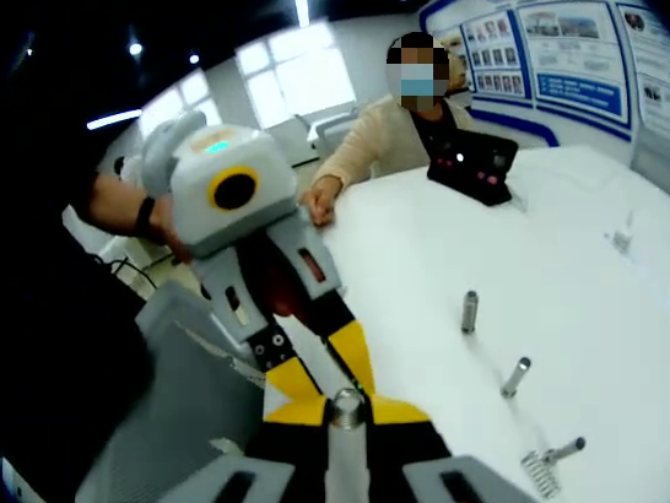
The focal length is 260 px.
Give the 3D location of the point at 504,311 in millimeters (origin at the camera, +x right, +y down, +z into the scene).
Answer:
(198, 66, 248)

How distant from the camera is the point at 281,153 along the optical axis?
0.129 metres

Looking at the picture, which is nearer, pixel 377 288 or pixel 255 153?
pixel 255 153

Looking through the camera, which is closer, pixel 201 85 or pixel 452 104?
pixel 452 104

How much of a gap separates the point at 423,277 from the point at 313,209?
0.929ft

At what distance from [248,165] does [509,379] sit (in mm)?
245

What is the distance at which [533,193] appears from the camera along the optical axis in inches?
16.90

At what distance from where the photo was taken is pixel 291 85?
11.738 ft

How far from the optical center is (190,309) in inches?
10.61

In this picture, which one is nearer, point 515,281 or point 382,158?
point 515,281

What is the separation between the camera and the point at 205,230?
0.126 m

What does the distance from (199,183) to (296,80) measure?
447.1cm

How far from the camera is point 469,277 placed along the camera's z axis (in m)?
0.309

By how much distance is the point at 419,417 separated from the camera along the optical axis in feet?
0.237

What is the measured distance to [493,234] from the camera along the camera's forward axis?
0.364m

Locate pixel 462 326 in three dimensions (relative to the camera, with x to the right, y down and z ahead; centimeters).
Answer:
(14.0, 8.1, 25.0)

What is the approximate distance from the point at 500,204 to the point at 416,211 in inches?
6.86

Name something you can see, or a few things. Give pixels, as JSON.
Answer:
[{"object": "pin", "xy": [345, 406]}]
